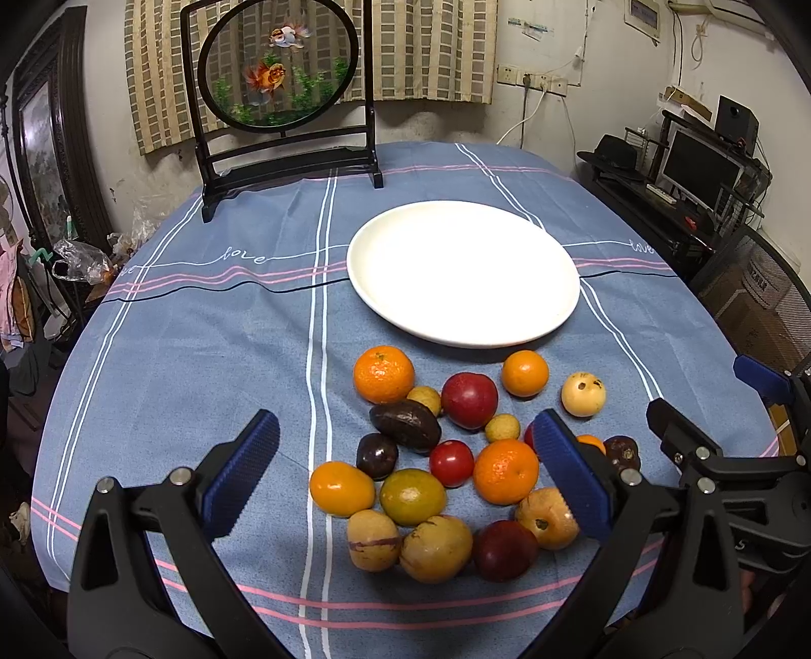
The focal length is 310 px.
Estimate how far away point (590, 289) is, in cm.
32.9
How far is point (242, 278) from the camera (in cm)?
33.3
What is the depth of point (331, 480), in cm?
16.6
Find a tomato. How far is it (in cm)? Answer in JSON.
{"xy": [451, 461], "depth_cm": 18.2}
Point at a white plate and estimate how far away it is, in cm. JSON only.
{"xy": [457, 273], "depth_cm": 34.7}
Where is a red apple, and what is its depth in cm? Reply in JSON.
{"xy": [469, 394], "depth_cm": 20.7}
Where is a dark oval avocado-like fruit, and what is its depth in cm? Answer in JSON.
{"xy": [406, 422], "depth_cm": 18.9}
